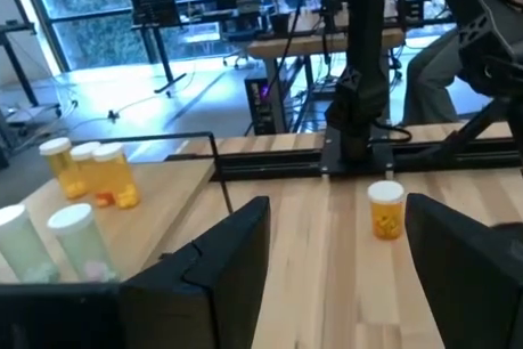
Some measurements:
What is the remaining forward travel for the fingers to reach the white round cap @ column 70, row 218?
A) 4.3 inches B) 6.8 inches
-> A
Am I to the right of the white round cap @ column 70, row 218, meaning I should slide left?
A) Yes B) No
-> A
